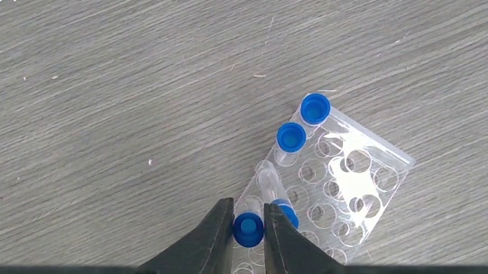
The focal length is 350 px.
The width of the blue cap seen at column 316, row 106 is 16mm.
